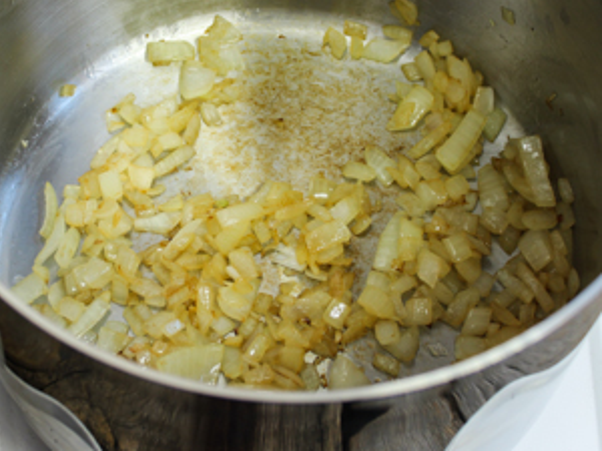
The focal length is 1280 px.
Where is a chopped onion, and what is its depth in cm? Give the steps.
Pixel: (193, 363)
Edges: (157, 363), (221, 361)
Span in the image = √((221 - 157)² + (363 - 361)²) = 64 px
Physical span ≈ 2.2 cm
Distance from the camera = focal length · physical span / span in the image = 1280 · 2.2 / 64 = 44.0 cm
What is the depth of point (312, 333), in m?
0.451
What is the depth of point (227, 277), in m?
0.470
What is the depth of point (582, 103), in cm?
47.9
